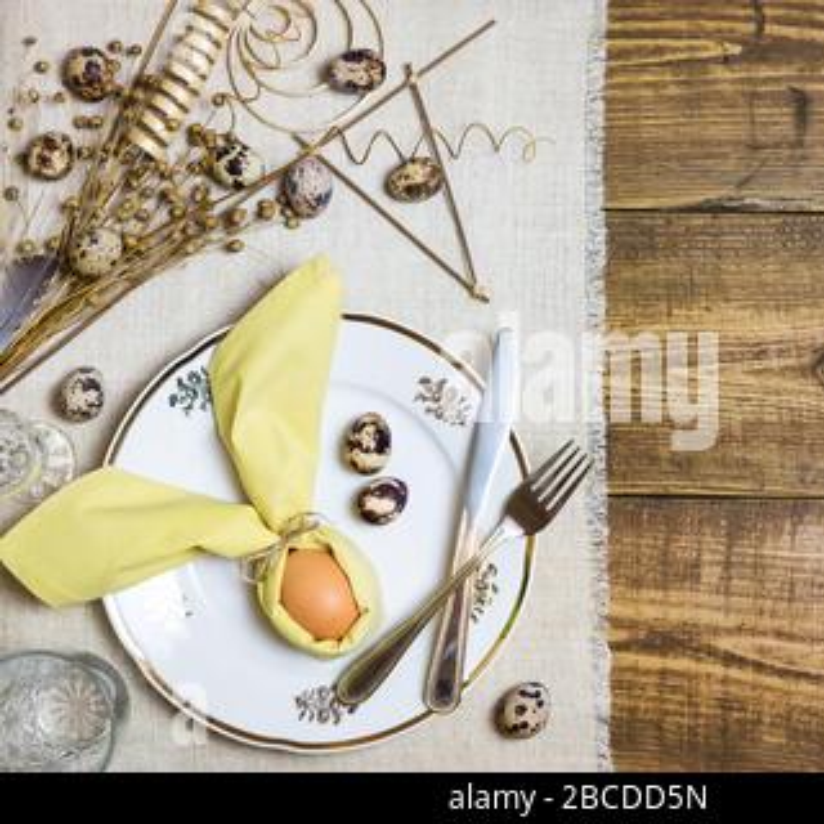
Query: How far does the silver fork at <508, 529> lie from the point of view of this shot? Use feet.
Result: ~4.5 feet
Query: How far does the silver knife at <472, 521> lie from the point of view of this shot? Use feet.
Result: ~4.5 feet
Query: How far does the brown chicken egg at <318, 593> lie from the point of view of this shot? Use feet.
Result: ~4.4 feet
Query: How far does the white ceramic plate at <405, 554> lie from the point of view of this shot? Use feet.
Result: ~4.5 feet
Query: How far does the surface at <624, 37> lie from the point of view of this shot? Use feet.
Result: ~4.7 feet
